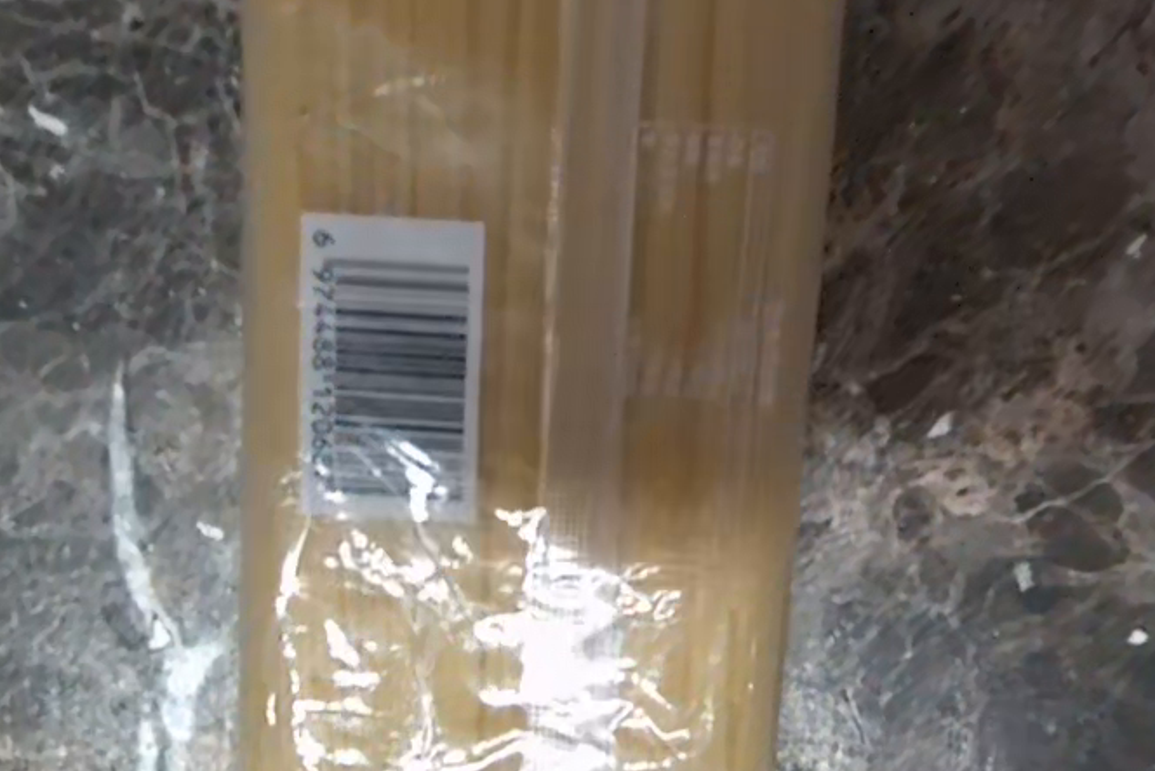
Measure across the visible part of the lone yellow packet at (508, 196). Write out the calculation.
Physical span ≈ 7.7 cm
Edge pixels: (246, 192), (825, 202)
Apparent span = sqrt((825 - 246)^2 + (202 - 192)^2) = 579 px
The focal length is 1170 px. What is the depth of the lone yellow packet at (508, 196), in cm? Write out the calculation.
Depth = focal length * physical span / apparent span = 1170 * 7.7 / 579 = 15.6 cm
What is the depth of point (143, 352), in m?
0.185
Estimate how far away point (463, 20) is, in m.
0.148
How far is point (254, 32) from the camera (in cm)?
15.2
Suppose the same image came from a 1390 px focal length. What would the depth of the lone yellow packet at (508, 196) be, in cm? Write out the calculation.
Depth = focal length * physical span / apparent span = 1390 * 7.7 / 579 = 18.5 cm
